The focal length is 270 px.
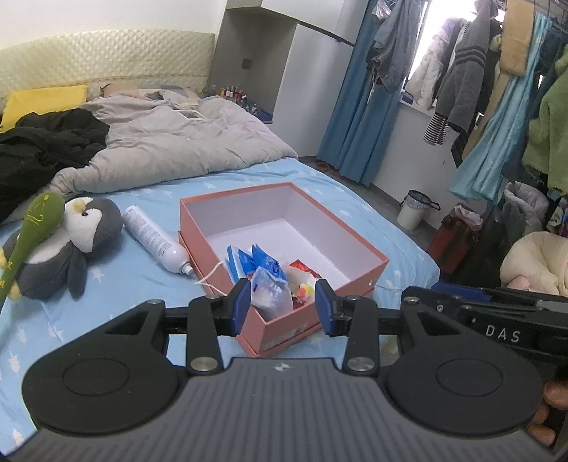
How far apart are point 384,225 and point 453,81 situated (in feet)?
2.41

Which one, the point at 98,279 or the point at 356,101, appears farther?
the point at 356,101

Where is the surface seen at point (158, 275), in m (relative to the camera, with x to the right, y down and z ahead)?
(-0.254, 0.106, 0.491)

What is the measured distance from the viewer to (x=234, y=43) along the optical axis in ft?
5.86

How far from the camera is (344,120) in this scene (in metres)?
2.36

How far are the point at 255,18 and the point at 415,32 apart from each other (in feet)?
4.16

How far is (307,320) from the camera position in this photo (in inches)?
15.79

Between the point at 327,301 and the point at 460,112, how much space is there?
1091 millimetres

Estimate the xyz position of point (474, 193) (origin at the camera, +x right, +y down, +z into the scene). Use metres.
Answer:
(0.925, -0.141, 1.044)

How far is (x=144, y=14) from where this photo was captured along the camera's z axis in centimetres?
123.9

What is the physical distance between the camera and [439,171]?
195.1 cm

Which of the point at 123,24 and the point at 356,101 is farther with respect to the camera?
the point at 356,101

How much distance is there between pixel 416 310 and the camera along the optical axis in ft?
0.29

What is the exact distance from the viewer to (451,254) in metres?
1.49

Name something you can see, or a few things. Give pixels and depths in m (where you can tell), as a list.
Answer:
- orange box (355,280)
- penguin plush (71,242): 0.396 m

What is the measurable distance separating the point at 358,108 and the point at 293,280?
2.17 meters

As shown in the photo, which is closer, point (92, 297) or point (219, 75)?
point (92, 297)

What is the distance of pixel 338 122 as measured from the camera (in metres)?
2.40
